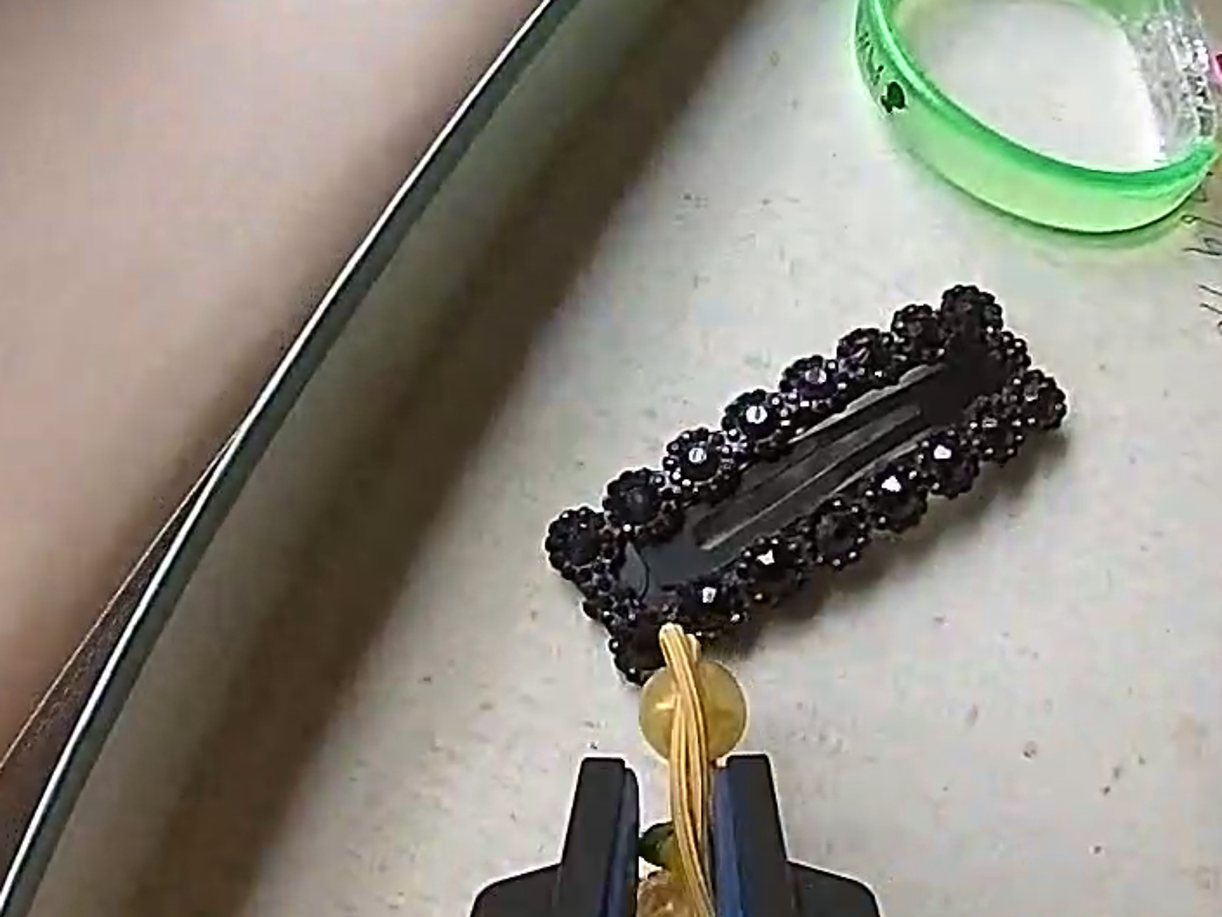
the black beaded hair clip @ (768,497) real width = 2.9 centimeters.
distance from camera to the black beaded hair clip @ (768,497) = 15.3 centimeters.
